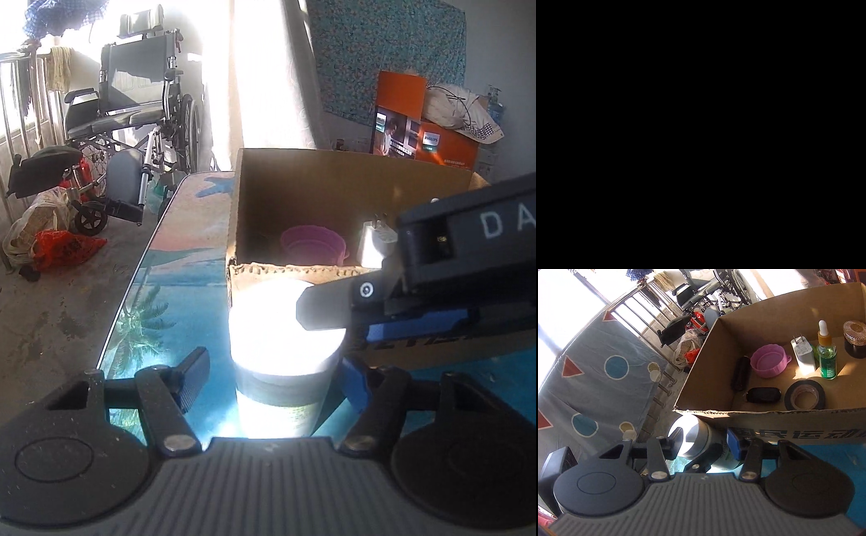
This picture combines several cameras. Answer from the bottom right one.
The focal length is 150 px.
range to the patterned cloth located at (600, 384)	39.9 in
the pink lid located at (770, 363) camera range	11.3 in
camera depth of the point at (669, 275)	63.1 in
the pink lid located at (770, 363) distance from the patterned cloth located at (600, 384)	47.4 in
the point at (615, 439) distance from the point at (649, 365)	29.3 in
3D distance between the point at (692, 326) and the point at (608, 335)	30.8 in
